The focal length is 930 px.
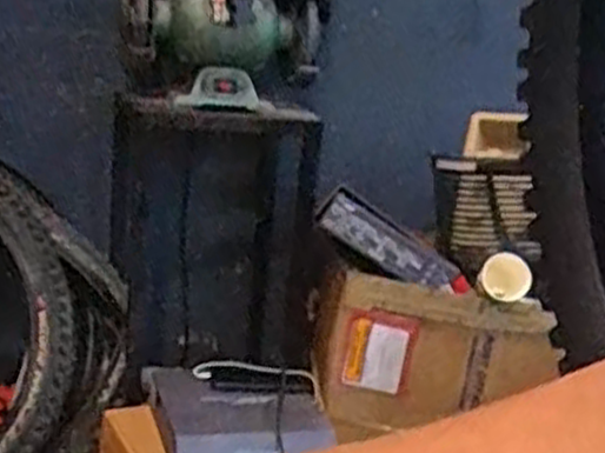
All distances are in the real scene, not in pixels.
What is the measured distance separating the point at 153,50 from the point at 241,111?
166 mm

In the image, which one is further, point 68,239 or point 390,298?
point 68,239

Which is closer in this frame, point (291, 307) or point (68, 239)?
point (68, 239)

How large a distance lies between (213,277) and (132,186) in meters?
0.26

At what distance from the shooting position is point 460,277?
1441 millimetres

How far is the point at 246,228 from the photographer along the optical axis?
1748mm

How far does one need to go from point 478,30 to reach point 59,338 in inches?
38.73

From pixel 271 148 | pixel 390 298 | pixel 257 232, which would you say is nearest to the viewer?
pixel 390 298

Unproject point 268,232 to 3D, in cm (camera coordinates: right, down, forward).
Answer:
(-6.3, 1.2, 174.6)

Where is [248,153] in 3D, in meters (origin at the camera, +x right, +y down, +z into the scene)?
(-0.091, -0.122, 1.595)

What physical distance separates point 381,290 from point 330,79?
1.577ft

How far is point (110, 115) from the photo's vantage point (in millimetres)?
1602

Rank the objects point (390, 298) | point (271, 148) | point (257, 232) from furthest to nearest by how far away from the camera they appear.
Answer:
point (257, 232) > point (271, 148) > point (390, 298)

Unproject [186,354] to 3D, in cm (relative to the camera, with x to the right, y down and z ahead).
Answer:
(-23.8, 26.3, 189.0)

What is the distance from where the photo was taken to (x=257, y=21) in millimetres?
1502

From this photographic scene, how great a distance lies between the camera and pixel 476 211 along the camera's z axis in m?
1.56

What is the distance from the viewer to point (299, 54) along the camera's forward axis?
5.260ft

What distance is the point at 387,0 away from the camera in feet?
5.50

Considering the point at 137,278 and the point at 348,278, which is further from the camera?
the point at 137,278

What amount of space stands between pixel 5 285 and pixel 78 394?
0.823 feet

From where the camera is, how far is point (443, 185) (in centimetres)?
155.6

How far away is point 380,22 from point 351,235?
47.2cm

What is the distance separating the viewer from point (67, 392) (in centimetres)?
158.9
